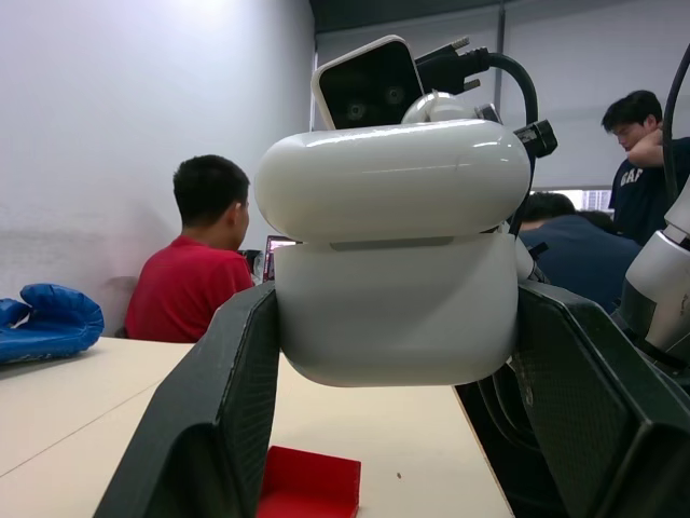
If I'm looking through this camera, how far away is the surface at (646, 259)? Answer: It's about 296 mm away.
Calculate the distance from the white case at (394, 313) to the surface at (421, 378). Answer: I'd say 15 mm.
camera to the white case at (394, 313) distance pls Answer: Somewhere near 87 mm.
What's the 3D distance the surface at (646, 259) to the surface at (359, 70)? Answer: 245 mm
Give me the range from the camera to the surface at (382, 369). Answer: I'd say 87 mm.
